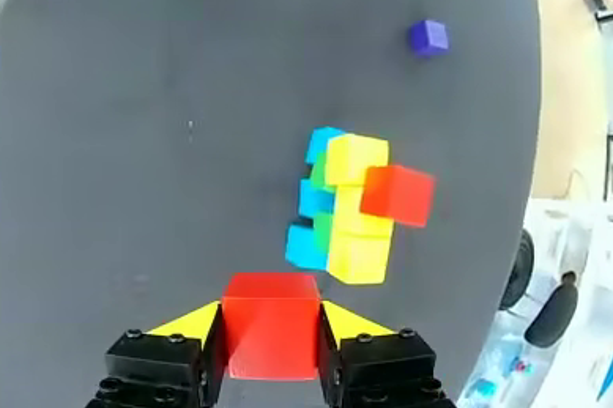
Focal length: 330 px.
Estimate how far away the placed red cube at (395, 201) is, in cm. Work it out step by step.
Real size ≈ 3.0 cm
Edges: (390, 220), (405, 167)
Apparent size = √((405 - 390)² + (220 - 167)²) = 55 px
Distance = focal length · real size / apparent size = 330 · 3.0 / 55 = 18.0 cm
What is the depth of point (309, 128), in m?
0.280
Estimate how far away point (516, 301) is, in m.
0.950
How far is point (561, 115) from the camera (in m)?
1.549
